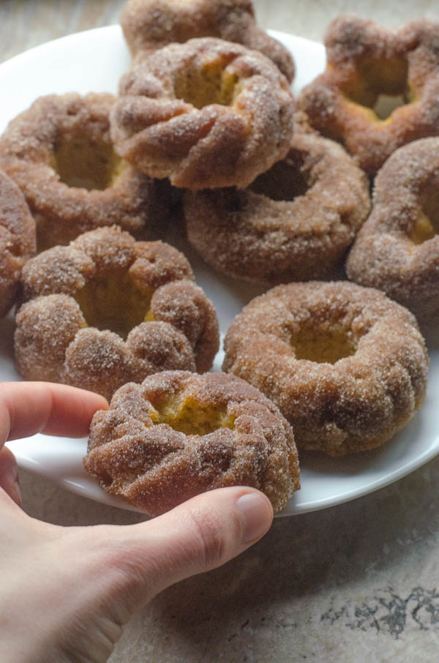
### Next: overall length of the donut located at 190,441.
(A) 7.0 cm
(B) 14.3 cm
A

